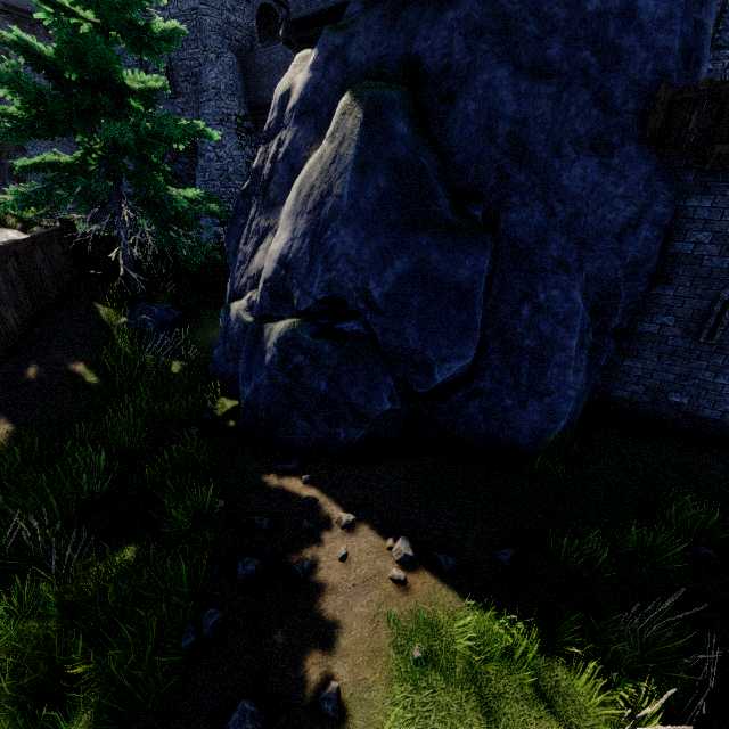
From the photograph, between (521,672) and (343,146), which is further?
(343,146)

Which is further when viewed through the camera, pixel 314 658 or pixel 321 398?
pixel 321 398

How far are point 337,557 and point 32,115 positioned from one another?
1158 centimetres

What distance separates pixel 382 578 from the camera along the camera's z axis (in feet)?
14.5

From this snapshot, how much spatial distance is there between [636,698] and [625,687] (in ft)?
0.67

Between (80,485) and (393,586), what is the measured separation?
4.80 m

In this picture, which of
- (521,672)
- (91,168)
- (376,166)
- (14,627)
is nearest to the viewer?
(521,672)

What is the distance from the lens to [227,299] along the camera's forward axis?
30.3 feet

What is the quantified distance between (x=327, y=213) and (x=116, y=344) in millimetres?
5749

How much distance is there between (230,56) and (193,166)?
660cm

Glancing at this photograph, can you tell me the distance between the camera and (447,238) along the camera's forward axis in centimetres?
616

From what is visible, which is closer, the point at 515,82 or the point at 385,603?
the point at 385,603

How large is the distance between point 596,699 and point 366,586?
2.36 m

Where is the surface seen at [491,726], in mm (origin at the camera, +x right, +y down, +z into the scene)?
(1124, 3199, 3225)

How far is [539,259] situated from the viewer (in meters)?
6.25

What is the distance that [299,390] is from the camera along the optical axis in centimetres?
644

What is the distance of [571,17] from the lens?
19.4ft

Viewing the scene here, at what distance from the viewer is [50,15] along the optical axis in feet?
27.5

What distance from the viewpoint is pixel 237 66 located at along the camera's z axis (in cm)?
2127

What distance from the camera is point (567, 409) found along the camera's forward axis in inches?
256

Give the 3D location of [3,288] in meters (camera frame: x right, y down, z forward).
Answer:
(-6.88, -1.44, 6.95)

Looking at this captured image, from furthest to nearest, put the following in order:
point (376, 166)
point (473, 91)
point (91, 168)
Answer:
point (91, 168) > point (473, 91) > point (376, 166)

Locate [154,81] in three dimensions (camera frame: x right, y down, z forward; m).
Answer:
(-5.86, -7.89, 10.16)
